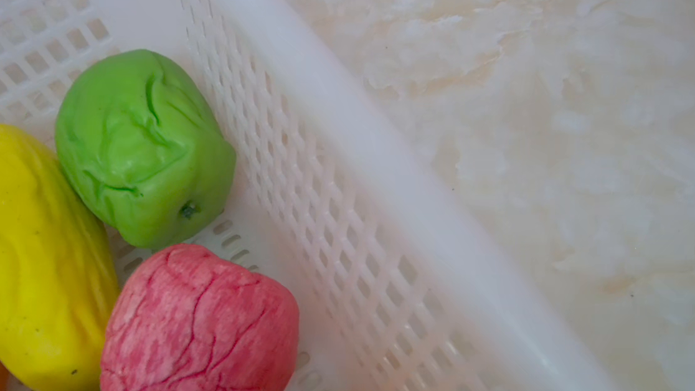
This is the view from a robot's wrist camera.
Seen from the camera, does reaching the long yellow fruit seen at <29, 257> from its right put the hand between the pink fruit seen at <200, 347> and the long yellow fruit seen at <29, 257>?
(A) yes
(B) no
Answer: (A)
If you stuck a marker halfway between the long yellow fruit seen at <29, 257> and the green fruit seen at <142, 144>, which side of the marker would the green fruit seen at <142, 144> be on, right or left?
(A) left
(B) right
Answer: (B)
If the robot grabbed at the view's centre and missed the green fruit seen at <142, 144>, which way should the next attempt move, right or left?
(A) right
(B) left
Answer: (B)
